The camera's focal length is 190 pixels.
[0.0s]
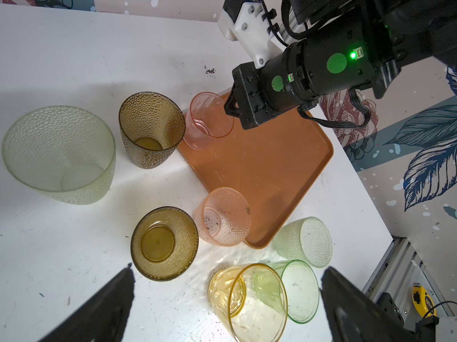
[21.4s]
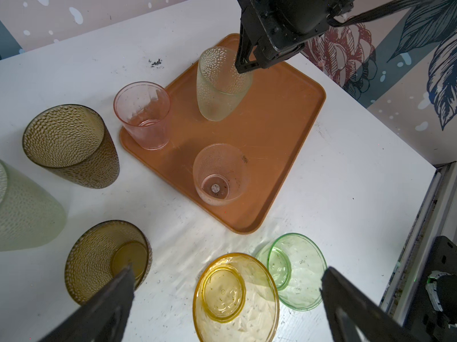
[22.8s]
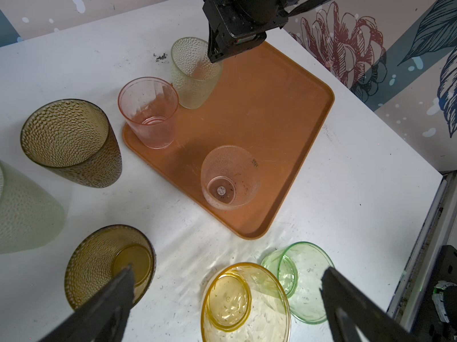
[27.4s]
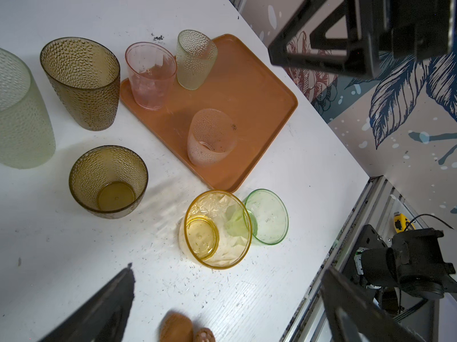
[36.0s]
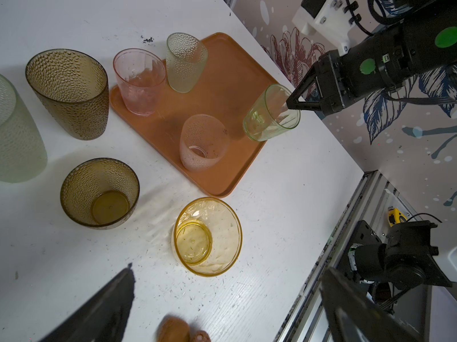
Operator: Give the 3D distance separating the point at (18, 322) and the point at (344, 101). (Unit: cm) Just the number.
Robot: 42.5
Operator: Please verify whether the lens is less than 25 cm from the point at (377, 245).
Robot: nope
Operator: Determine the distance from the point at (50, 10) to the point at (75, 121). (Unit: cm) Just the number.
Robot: 28.5
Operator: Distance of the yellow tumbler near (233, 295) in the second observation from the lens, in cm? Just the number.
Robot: 26.4
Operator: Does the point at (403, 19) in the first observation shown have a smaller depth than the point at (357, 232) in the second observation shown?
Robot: yep
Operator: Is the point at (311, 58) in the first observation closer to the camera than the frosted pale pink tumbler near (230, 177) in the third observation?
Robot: yep
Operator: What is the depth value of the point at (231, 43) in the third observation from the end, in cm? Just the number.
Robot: 19.9
